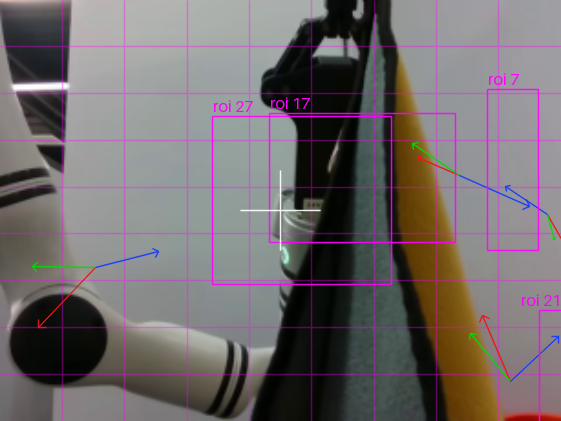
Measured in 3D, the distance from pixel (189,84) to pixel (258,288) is 29.1 cm.
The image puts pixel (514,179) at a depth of 64.6 cm.
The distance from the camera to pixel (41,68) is 425.5 cm.
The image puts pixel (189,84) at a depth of 72.3 cm.
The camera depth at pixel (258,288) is 66.5 cm.
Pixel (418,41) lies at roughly 68.8 cm from the camera.
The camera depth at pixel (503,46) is 67.5 cm.
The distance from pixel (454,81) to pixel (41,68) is 429.1 cm.
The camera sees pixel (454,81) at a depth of 67.4 cm.
